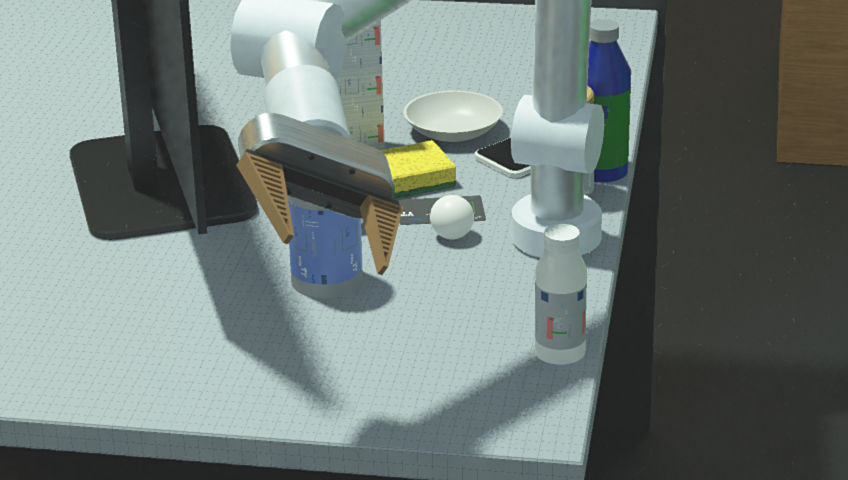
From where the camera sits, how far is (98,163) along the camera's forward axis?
2.114 meters

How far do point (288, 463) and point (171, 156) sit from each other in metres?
0.379

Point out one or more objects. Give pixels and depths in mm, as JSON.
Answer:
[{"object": "bowl", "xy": [453, 115], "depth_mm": 2213}]

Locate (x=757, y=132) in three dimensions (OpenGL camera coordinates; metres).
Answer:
(0.594, 0.192, -3.607)

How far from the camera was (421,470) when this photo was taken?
166.5cm

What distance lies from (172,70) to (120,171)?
0.310 meters

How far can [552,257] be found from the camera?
5.671 feet

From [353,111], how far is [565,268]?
43.6 centimetres

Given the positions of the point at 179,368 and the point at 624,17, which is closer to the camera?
the point at 179,368

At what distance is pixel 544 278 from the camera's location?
173.4 centimetres

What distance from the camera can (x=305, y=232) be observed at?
6.064 feet

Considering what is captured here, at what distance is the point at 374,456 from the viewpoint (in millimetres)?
1666

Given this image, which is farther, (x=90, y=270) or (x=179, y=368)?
(x=90, y=270)

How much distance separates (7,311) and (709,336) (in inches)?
54.72

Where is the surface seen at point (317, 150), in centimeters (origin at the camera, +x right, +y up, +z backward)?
(-7.7, 6.4, -145.6)

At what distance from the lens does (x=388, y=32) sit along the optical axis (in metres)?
2.437

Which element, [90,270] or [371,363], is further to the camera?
[90,270]

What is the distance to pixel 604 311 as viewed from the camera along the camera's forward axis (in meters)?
1.847
